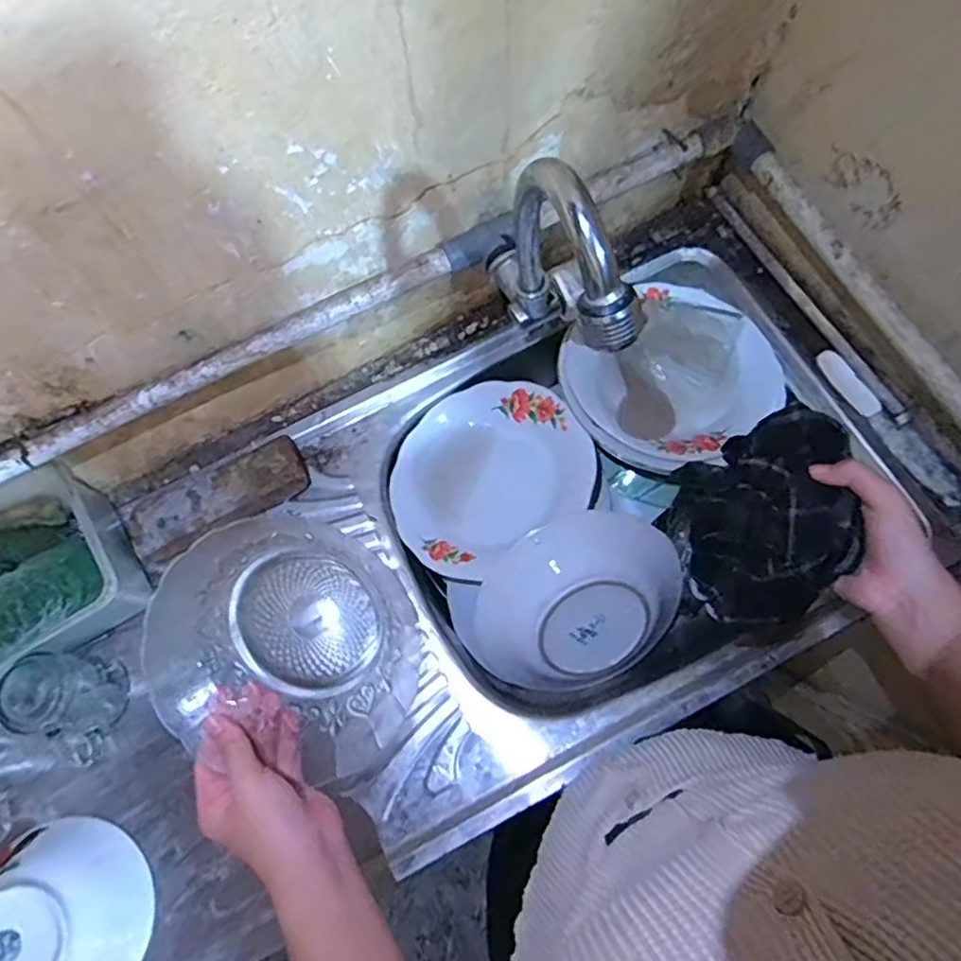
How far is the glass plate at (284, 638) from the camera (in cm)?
52.8
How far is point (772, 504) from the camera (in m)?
0.453
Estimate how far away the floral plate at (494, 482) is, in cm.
67.0
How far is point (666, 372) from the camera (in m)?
0.644
